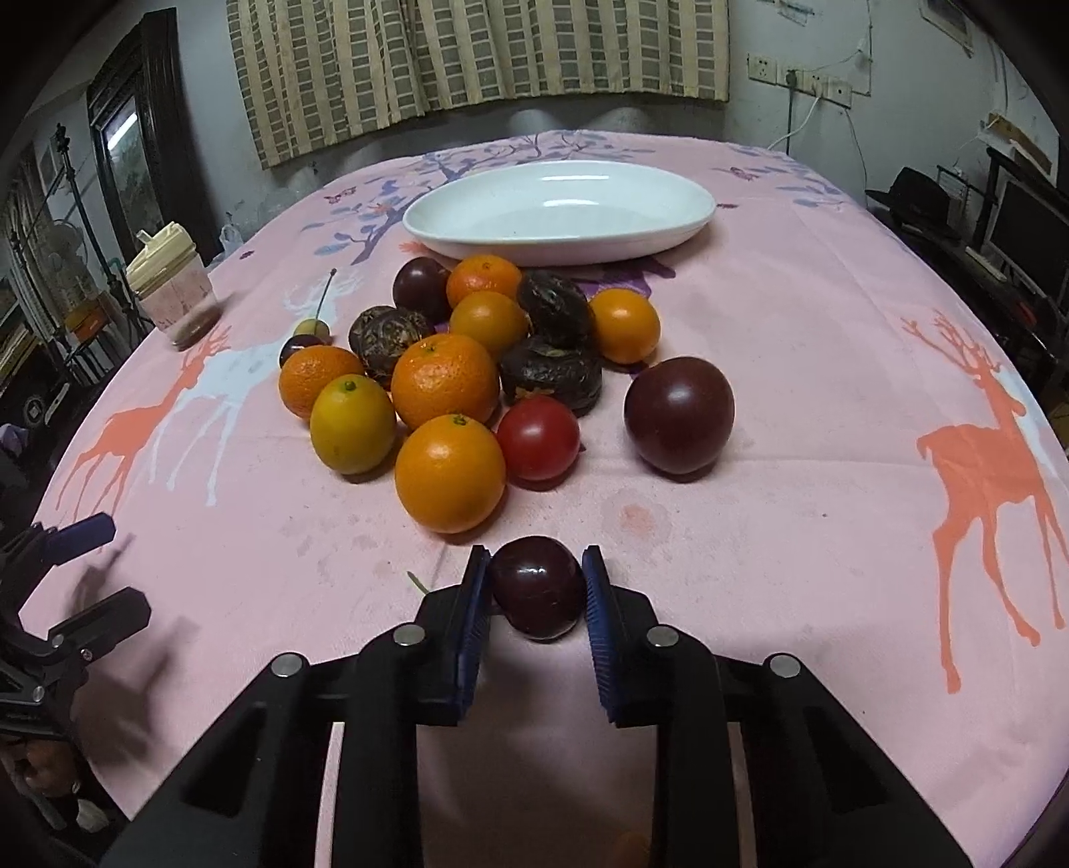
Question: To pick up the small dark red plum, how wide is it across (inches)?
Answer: 1.0 inches.

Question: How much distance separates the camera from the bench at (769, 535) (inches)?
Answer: 4.9 inches.

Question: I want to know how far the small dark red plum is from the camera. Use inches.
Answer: 4.1 inches.

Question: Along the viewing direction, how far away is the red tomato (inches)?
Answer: 5.4 inches.

